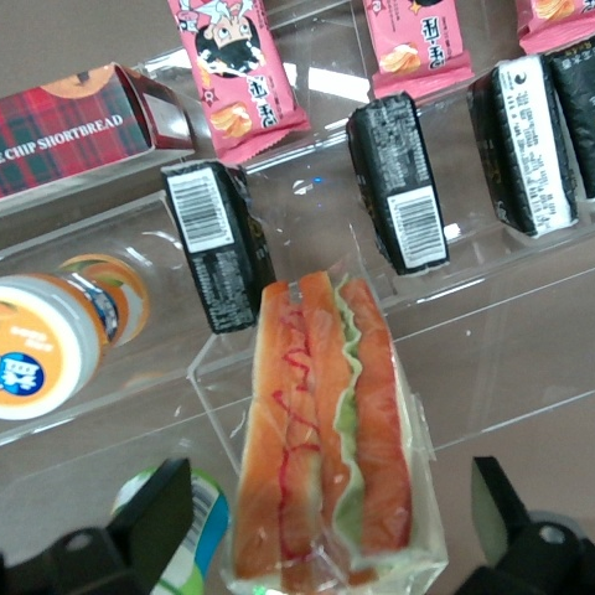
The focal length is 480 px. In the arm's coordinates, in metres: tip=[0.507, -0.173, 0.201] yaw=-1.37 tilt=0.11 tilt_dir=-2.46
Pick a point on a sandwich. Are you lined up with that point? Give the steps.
Sandwich: at (330, 434)
Where the gripper would land: (336, 462)
Gap right in the picture: about -0.001 m
Gap up in the picture: about 0.017 m
Picture right, in the arm's axes = (cos(yaw), sin(yaw)) = (cos(-1.37), sin(-1.37)) = (0.199, -0.980)
Picture up, in the arm's axes = (-sin(yaw), cos(yaw)) = (0.980, 0.199)
Move = gap right * picture right + gap up * picture up = -0.001 * (0.199, -0.980) + 0.017 * (0.980, 0.199) = (0.016, 0.004) m
Target = tip + move = (0.507, -0.173) + (0.016, 0.004) = (0.523, -0.169) m
Length of the move = sqrt(0.016^2 + 0.004^2) = 0.016 m
Lined up (within 0.02 m)? 0.016 < 0.02, so yes
